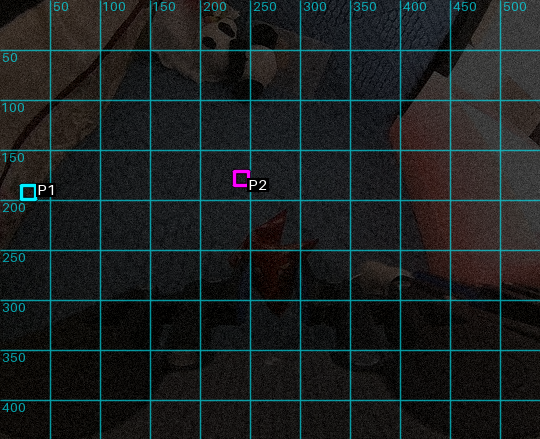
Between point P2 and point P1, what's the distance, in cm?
18.4 centimeters
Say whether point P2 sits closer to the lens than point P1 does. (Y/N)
N
